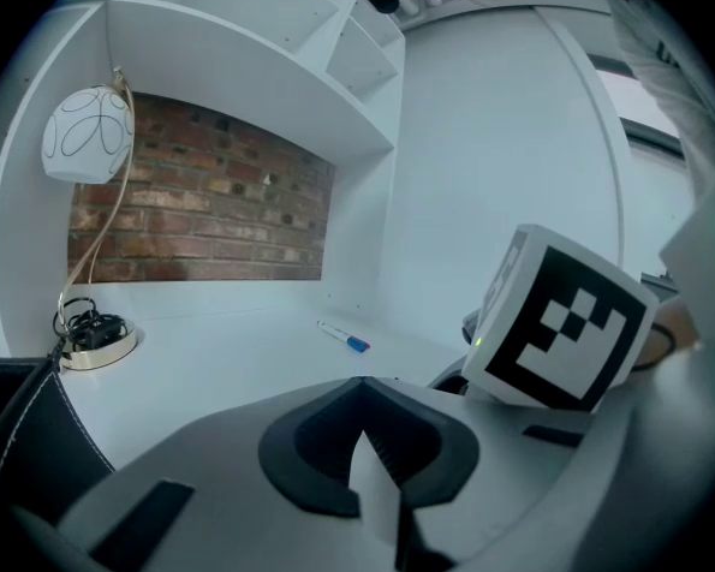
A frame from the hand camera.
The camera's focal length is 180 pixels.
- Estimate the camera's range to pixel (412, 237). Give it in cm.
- 44.7 cm
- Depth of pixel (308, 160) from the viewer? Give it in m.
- 0.562 m
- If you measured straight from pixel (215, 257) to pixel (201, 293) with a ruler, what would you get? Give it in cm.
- 12.1 cm
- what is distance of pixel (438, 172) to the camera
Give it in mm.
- 394 mm
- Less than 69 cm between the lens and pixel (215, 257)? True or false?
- True
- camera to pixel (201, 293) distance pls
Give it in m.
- 0.347 m
